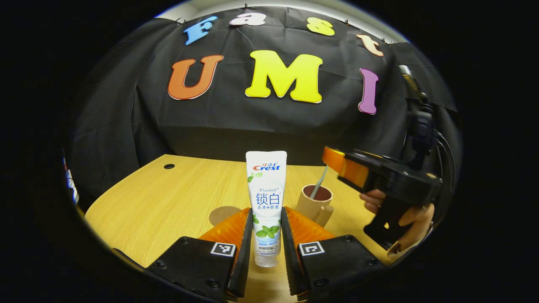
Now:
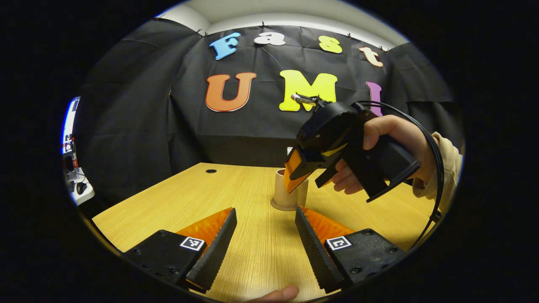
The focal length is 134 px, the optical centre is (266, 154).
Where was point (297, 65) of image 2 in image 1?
[273, 44]
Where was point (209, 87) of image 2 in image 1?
[173, 74]
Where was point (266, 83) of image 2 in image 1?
[233, 66]
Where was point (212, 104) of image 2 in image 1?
[173, 92]
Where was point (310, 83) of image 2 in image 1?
[287, 65]
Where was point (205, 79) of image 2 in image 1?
[171, 66]
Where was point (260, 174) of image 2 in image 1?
[219, 169]
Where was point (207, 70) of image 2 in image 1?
[175, 56]
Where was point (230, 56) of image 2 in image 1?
[201, 40]
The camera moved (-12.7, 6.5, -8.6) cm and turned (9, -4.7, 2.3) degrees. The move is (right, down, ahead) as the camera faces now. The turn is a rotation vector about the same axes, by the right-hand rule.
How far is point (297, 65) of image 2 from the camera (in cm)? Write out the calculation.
Same point in image 1: (273, 44)
Lens distortion: too large to triangulate
Depth by eye ≈ 62.0 cm
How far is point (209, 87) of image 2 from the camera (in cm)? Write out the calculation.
Same point in image 1: (173, 74)
Lens distortion: too large to triangulate
Depth by eye ≈ 64.0 cm
